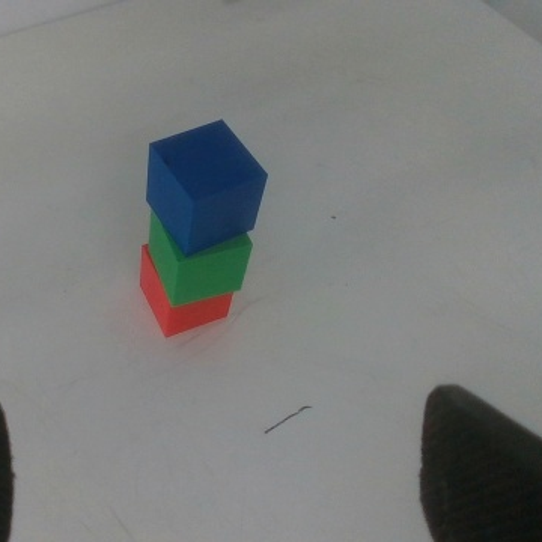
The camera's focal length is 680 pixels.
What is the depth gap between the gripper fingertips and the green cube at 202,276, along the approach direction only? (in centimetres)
Approximately 30.3 centimetres.
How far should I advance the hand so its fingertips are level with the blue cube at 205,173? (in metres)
0.278 metres.
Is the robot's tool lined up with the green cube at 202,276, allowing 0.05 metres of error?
nope
